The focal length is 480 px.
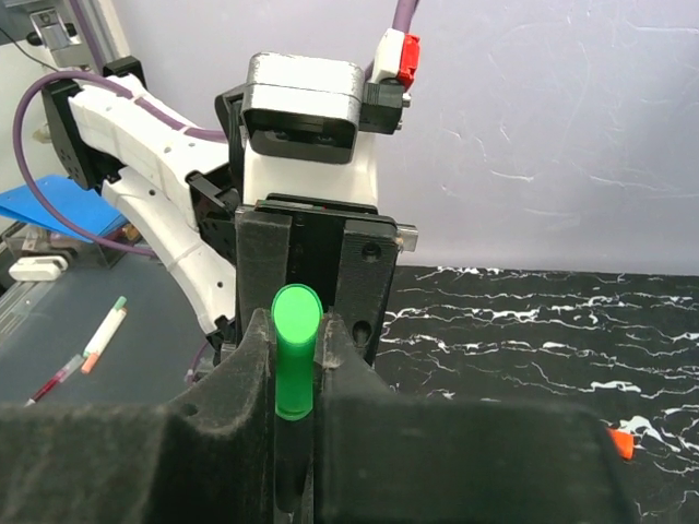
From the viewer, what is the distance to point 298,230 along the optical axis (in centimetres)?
19.8

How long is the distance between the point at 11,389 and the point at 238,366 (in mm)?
736

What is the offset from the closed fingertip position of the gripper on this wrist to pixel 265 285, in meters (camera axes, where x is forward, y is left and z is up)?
(0.042, 0.019, 0.010)

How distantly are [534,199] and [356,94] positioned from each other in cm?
59.1

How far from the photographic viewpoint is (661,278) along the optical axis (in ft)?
2.262

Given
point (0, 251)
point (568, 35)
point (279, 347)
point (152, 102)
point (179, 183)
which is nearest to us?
point (279, 347)

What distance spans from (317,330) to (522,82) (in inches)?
22.52

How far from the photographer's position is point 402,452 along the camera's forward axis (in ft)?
0.105

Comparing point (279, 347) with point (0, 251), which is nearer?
point (279, 347)

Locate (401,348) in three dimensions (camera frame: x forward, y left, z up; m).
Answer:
(0.640, -0.069, -0.117)

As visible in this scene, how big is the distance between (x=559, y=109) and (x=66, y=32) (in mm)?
775

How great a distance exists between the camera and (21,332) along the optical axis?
733mm

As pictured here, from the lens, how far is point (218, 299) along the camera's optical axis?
0.494 meters

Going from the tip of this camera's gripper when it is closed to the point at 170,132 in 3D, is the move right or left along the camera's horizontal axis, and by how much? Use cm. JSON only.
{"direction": "left", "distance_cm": 13.0}

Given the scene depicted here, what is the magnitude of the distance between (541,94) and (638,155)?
15.6 cm

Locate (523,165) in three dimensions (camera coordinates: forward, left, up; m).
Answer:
(0.664, -0.239, 0.133)

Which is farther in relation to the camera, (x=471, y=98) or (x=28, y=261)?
(x=28, y=261)

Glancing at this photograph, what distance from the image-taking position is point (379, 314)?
194 mm

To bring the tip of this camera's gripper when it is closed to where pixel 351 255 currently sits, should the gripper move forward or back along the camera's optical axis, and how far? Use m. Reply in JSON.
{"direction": "forward", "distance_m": 0.041}

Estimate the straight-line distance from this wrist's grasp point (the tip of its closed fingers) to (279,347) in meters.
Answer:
0.030

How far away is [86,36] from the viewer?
2.073 ft

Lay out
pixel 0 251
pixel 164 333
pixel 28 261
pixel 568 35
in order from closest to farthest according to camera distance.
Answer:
pixel 568 35
pixel 164 333
pixel 28 261
pixel 0 251

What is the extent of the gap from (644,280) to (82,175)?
73.5cm

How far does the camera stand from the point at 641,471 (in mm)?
487

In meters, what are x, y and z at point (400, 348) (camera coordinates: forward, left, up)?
(0.640, -0.067, -0.117)

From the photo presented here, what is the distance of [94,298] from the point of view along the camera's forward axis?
77.8 cm

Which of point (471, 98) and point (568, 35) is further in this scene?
point (471, 98)
